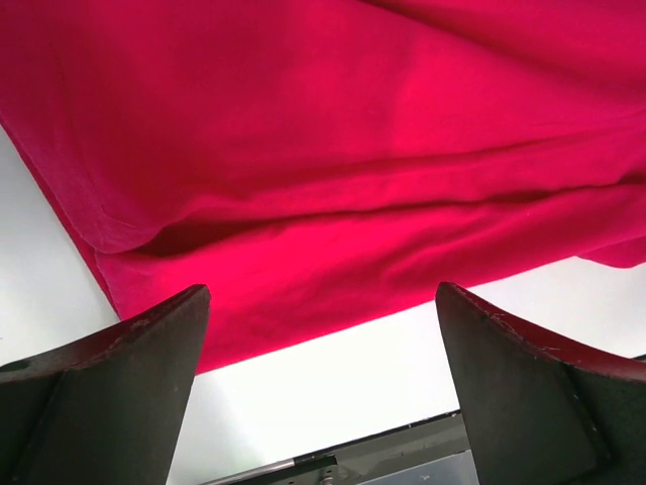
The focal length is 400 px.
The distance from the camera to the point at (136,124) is 14.1 cm.
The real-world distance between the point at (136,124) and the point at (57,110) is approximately 2.4 cm.
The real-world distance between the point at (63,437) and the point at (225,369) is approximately 19.6 cm.
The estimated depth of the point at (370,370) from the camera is 30.7 cm.
